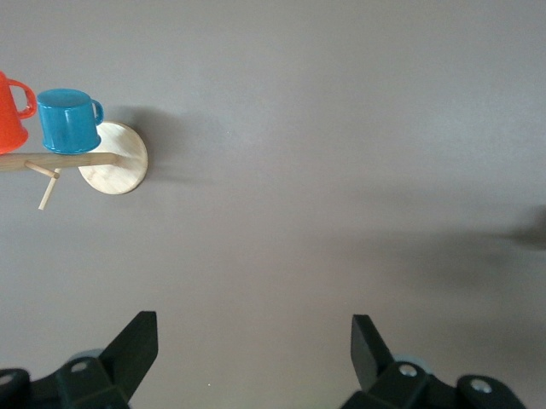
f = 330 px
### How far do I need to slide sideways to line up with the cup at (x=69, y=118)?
27 cm left, approximately.

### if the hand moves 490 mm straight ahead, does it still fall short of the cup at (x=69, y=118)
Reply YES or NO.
NO.

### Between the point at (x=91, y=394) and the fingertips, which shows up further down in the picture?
In the picture, the point at (x=91, y=394) appears further down.

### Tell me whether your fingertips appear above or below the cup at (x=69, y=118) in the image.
The fingertips appear below the cup at (x=69, y=118) in the image.

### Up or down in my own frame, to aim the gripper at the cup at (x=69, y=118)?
Go up.

